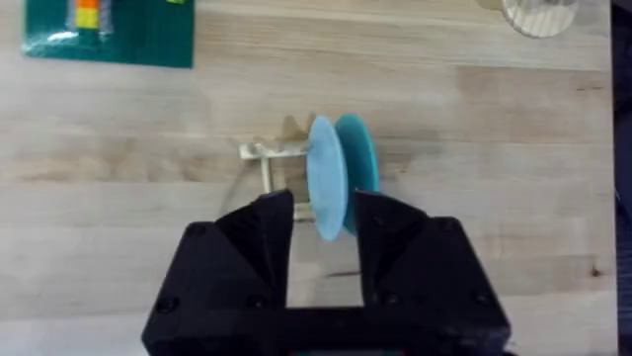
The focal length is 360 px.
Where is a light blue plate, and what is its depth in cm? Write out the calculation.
Pixel: (328, 188)
Opposite edges: (322, 116), (332, 240)
Span in pixels = sqrt((332 - 322)**2 + (240 - 116)**2) = 124 px
True span ~ 10.6 cm
Distance = focal length * true span / span in pixels = 360 * 10.6 / 124 = 30.8 cm
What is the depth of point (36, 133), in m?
0.36
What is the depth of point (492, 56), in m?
0.43
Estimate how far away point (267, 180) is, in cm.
37.9
